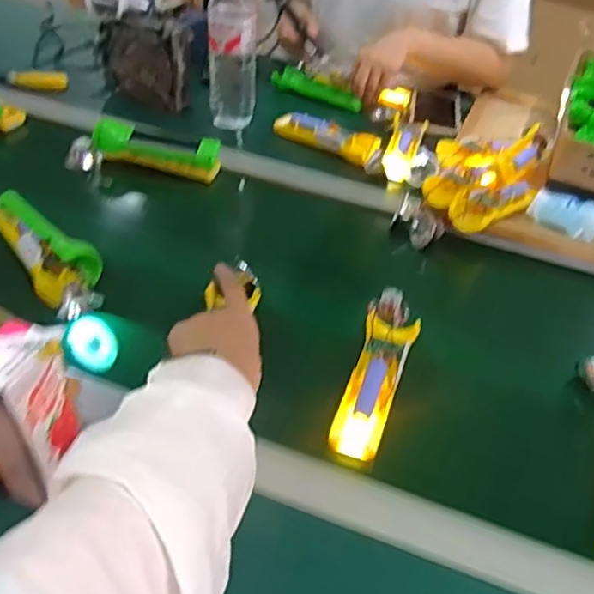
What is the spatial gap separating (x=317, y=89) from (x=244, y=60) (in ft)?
0.70

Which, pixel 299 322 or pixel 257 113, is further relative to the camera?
pixel 299 322

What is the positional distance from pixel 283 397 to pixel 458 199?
2.676 ft

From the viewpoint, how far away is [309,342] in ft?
4.72

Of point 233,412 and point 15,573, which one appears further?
point 233,412

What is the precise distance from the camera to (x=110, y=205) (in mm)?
1044

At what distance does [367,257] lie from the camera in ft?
4.50

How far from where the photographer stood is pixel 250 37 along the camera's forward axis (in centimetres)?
87.7

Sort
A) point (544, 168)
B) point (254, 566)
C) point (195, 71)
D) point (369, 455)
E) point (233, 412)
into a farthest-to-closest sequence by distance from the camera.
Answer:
point (195, 71), point (544, 168), point (369, 455), point (254, 566), point (233, 412)

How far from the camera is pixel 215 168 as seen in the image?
84.7 cm

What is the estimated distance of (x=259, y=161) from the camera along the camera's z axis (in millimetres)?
893

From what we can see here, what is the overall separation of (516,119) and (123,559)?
0.99m

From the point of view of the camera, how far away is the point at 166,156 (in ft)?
2.79

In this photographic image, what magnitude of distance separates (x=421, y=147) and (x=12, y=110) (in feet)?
1.95

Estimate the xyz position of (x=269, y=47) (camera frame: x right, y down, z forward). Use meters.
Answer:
(-0.049, -0.460, 1.182)

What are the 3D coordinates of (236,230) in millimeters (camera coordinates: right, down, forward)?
(-104, -115, 1099)

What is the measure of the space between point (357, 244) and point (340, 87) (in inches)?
15.26

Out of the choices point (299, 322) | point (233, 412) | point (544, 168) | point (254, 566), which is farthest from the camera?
point (299, 322)

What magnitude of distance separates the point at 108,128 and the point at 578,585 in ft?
2.51

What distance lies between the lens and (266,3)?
46.15 inches

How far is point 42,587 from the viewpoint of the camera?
22.8cm

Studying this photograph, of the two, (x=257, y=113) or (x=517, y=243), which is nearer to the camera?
(x=517, y=243)

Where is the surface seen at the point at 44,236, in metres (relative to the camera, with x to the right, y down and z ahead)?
(-0.260, -0.062, 0.664)
